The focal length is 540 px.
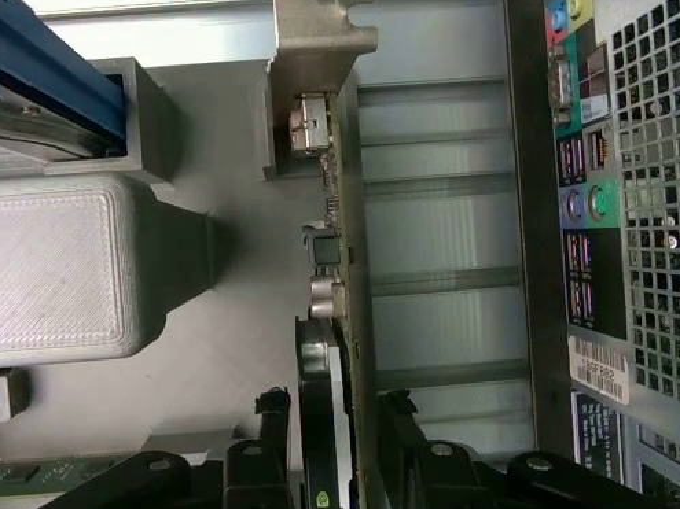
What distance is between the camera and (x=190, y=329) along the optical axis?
0.712 feet

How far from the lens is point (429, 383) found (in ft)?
0.759

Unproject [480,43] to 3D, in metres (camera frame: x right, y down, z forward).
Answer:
(0.058, -0.088, 0.227)

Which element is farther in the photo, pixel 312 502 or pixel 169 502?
pixel 312 502

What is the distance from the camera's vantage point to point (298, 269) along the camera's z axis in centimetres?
22.1

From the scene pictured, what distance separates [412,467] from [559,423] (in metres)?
0.133

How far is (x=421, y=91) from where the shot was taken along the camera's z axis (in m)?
0.227

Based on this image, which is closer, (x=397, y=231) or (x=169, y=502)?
(x=169, y=502)

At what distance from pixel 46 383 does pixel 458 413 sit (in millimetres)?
171

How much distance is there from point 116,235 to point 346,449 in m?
0.096

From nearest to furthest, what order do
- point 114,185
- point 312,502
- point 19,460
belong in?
1. point 114,185
2. point 312,502
3. point 19,460

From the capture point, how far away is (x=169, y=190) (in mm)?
214

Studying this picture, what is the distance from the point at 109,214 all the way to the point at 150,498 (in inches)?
1.95

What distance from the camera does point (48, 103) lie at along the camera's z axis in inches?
4.85

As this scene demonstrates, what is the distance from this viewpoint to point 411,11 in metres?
0.225

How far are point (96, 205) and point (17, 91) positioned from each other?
54 millimetres

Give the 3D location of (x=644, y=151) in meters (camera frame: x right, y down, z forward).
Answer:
(0.089, -0.030, 0.163)

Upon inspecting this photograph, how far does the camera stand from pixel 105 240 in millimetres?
77

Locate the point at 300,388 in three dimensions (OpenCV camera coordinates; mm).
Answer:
(-11, 37, 147)

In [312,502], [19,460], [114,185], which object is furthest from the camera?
[19,460]

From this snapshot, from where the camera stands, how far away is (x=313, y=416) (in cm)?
14.6

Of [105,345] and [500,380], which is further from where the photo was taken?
[500,380]
